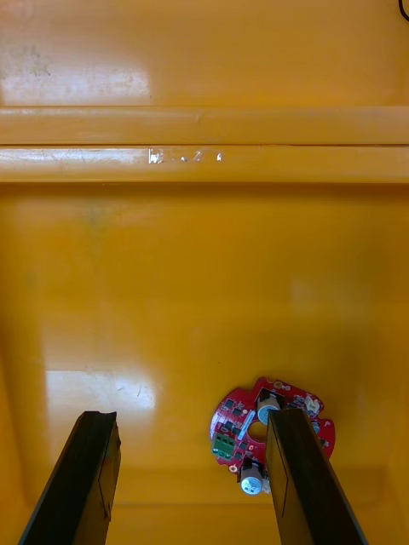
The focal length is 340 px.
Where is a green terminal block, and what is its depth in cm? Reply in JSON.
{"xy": [221, 445], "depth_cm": 25.0}
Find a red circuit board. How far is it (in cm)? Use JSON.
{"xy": [234, 417], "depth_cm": 24.9}
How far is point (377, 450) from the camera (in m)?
0.26
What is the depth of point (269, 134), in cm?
13.9
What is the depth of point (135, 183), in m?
0.15
